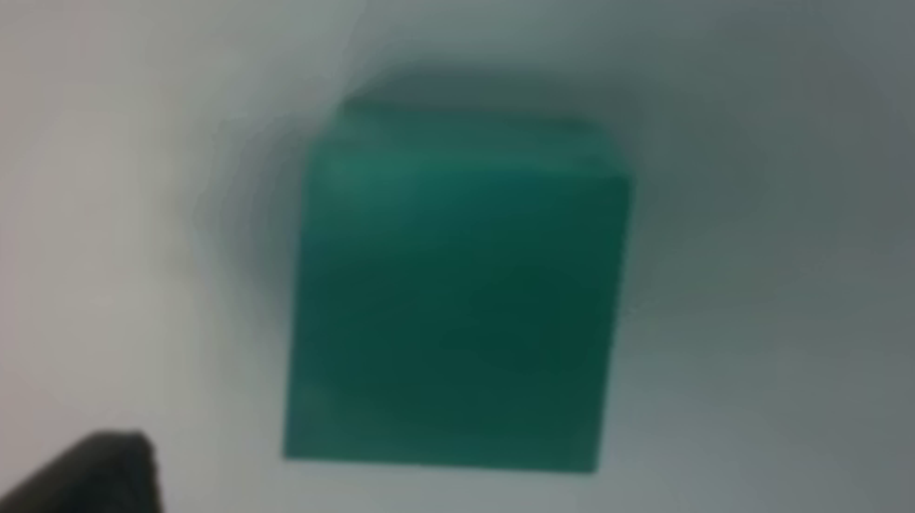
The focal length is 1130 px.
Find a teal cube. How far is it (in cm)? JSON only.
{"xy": [456, 305], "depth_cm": 12.9}
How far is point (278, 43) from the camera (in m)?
0.155
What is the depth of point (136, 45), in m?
0.153
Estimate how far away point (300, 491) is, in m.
0.166
